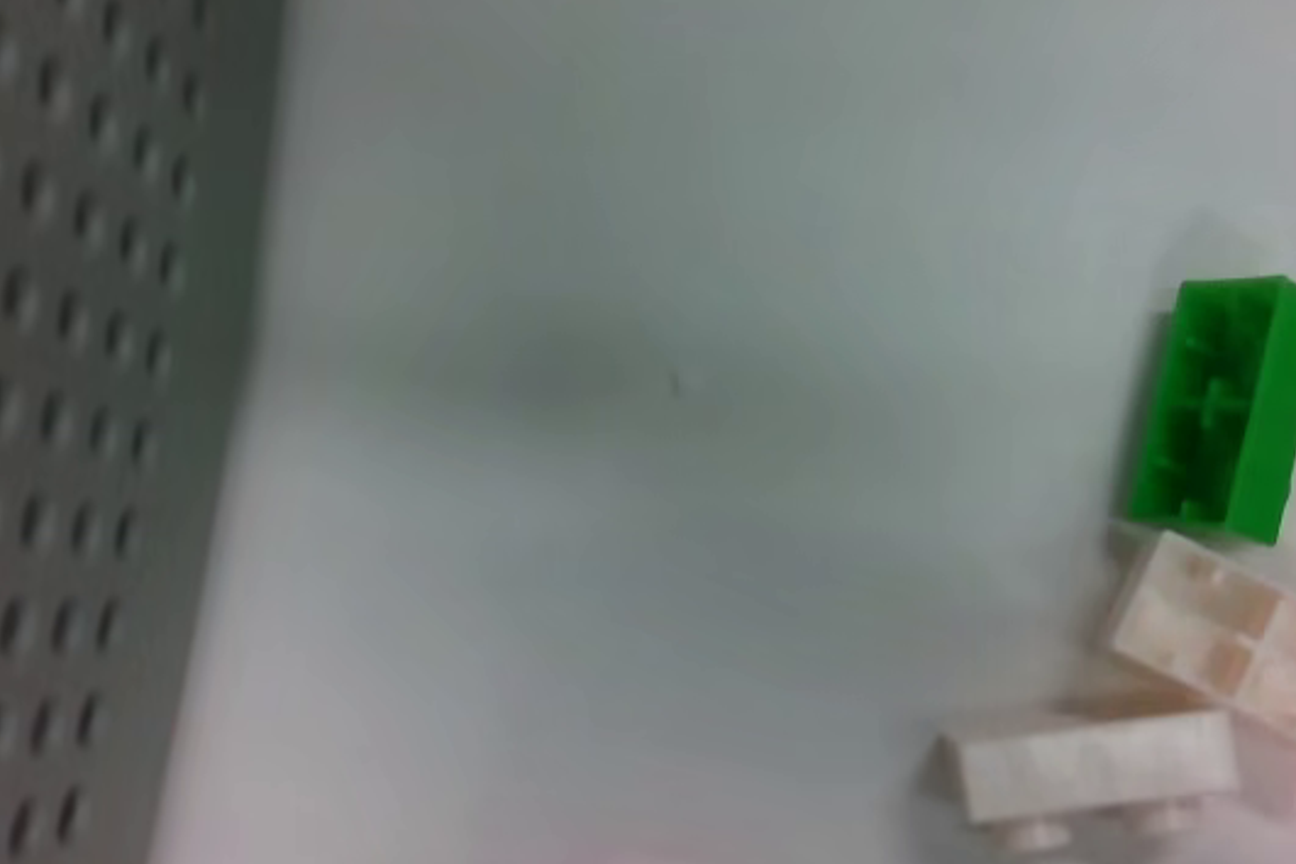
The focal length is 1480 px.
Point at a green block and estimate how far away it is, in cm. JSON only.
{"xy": [1226, 406], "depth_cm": 18.2}
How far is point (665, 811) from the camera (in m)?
0.192
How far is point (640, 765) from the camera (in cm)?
19.3
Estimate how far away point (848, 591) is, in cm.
19.3
